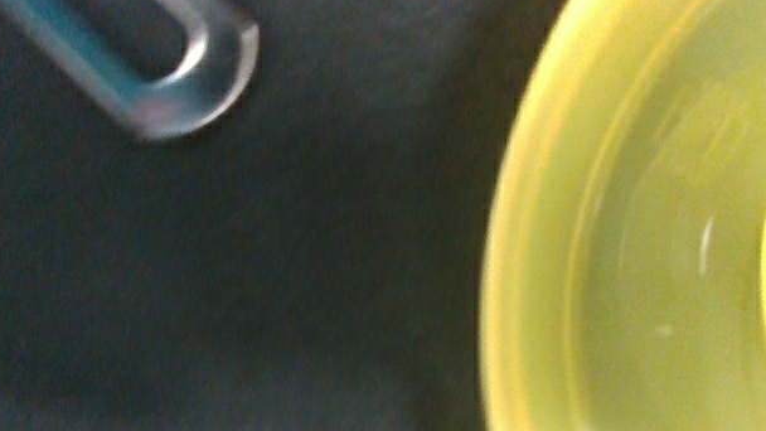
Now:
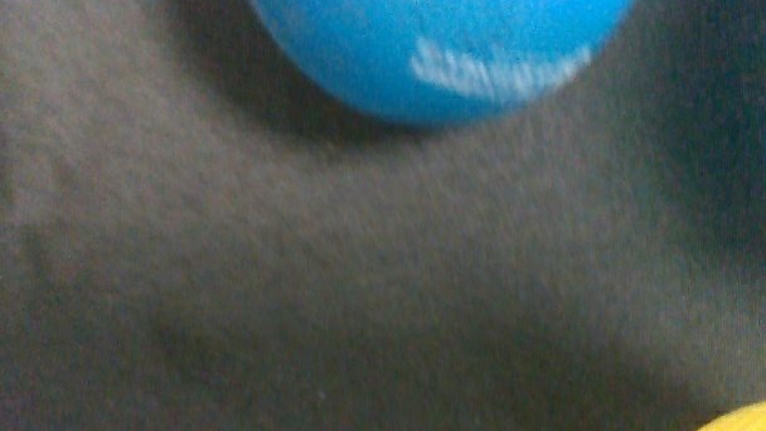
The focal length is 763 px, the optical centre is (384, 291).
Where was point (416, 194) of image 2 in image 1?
out of view
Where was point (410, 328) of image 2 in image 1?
out of view
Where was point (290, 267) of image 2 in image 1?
out of view
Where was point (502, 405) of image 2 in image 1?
out of view
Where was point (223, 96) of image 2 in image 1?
out of view
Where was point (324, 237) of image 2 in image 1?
out of view
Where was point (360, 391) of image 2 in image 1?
out of view
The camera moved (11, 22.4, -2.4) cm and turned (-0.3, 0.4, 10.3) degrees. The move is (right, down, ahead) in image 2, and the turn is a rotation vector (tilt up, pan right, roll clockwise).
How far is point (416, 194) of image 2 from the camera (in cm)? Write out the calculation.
In image 1: out of view, so can't triangulate
Depth ≈ 14.6 cm
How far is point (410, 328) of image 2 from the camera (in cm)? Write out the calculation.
In image 1: out of view, so can't triangulate
Depth ≈ 14.7 cm
